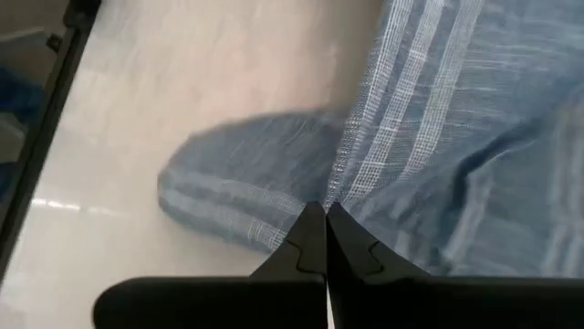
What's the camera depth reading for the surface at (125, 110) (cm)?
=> 23.2 cm
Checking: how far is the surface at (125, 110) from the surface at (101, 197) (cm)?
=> 7.0 cm
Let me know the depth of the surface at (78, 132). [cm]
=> 22.7 cm
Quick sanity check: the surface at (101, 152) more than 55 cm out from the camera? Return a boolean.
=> false
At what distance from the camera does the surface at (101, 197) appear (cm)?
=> 21.7 cm
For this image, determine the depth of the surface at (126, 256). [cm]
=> 20.8 cm
